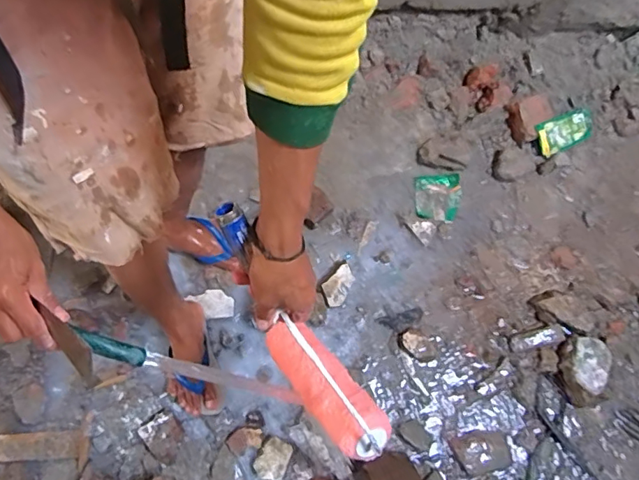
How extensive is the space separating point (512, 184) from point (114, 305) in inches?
38.11

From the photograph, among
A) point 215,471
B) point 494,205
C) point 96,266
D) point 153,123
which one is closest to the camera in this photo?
point 153,123

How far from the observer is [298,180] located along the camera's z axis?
410 mm

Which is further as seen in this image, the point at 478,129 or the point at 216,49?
the point at 478,129

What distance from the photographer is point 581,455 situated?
1074 mm

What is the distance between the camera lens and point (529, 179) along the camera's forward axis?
127.9 centimetres

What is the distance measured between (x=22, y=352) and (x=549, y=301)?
45.96 inches

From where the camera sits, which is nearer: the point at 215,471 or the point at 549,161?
the point at 215,471

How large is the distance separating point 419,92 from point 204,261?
65.9 cm

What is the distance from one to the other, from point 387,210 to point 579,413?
587 millimetres

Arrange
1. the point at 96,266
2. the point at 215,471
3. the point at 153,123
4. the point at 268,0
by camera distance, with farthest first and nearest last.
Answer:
the point at 96,266 > the point at 215,471 > the point at 153,123 > the point at 268,0

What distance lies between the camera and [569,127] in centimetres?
130.9

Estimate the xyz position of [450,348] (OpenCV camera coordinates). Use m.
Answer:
(0.277, 0.238, 1.118)

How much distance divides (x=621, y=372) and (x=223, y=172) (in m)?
0.982

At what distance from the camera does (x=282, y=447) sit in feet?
3.243

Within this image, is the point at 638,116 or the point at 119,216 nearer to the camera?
the point at 119,216

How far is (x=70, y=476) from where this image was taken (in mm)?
960

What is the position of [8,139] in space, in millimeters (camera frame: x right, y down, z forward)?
(-315, -102, 471)

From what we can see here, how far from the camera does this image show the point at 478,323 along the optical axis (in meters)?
1.145

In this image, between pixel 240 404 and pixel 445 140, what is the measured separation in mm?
767

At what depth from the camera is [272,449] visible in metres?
0.987

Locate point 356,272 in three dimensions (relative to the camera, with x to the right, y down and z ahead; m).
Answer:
(0.077, 0.076, 1.149)

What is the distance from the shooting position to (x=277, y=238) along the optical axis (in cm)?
43.7
